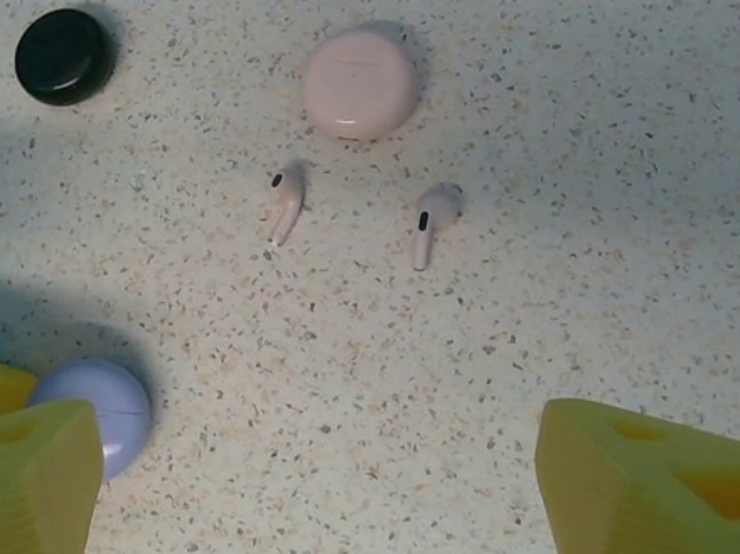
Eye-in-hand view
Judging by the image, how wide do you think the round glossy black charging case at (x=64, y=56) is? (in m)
About 0.05 m, judging by the image.

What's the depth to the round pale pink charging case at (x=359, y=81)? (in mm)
The depth is 275 mm.

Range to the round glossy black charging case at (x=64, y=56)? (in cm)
Close to 31 cm.

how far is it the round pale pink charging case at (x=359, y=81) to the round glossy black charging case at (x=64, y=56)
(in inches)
Around 6 in.

